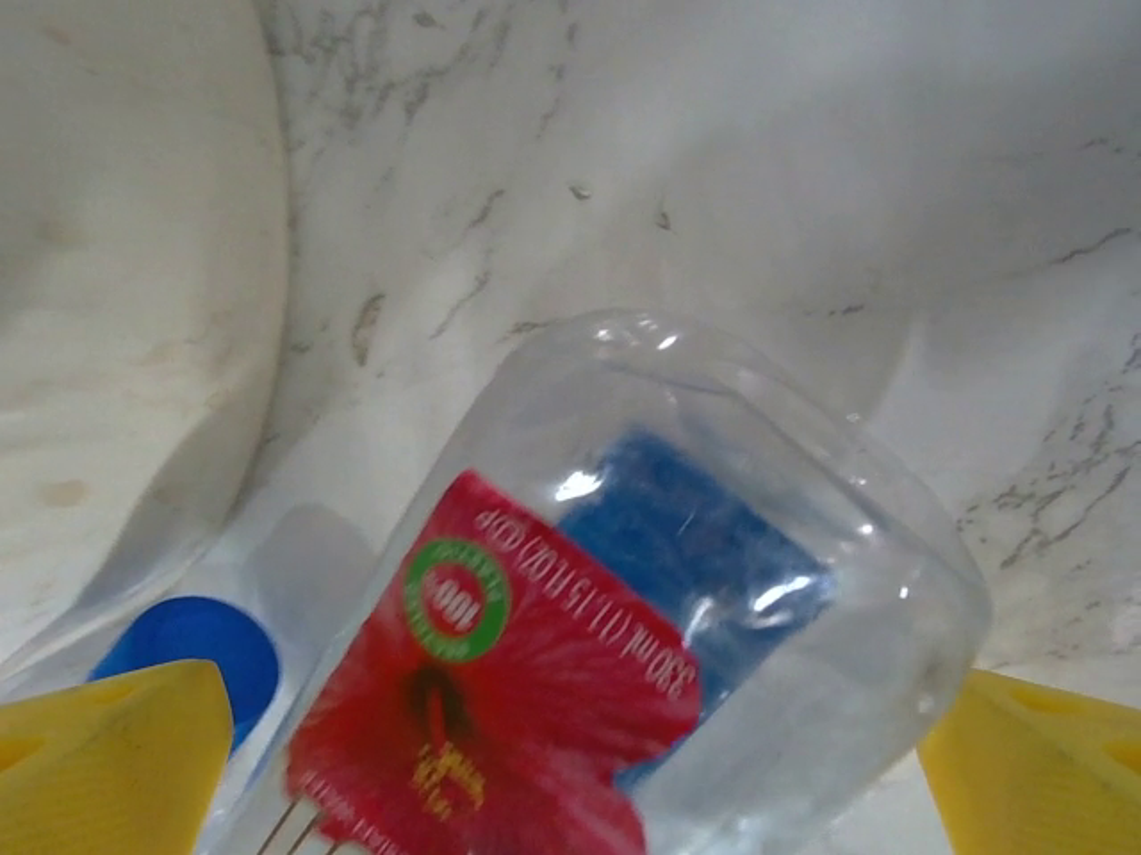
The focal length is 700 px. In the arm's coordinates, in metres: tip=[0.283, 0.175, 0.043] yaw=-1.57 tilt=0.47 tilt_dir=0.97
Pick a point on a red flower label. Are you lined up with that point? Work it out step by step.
Red flower label: pixel (508, 675)
Going straight down, the gripper lands at: (574, 703)
Gap right in the image ≈ 0.001 m
Gap up in the image ≈ 0.015 m
Image right, in the arm's axes = (cos(yaw), sin(yaw)) = (cos(-1.57), sin(-1.57)) = (0.001, -1.000)
Image up, in the arm's axes = (-sin(yaw), cos(yaw)) = (1.000, 0.001)
Move = gap right · image right + gap up · image up = 0.001 · (0.001, -1.000) + 0.015 · (1.000, 0.001) = (0.015, -0.001) m
Target = tip + move = (0.283, 0.175) + (0.015, -0.001) = (0.298, 0.174) m
Distance to move = √(0.015² + (-0.001)²) = 0.015 m
Lined up (within 0.02 m)? 0.015 < 0.02, so yes
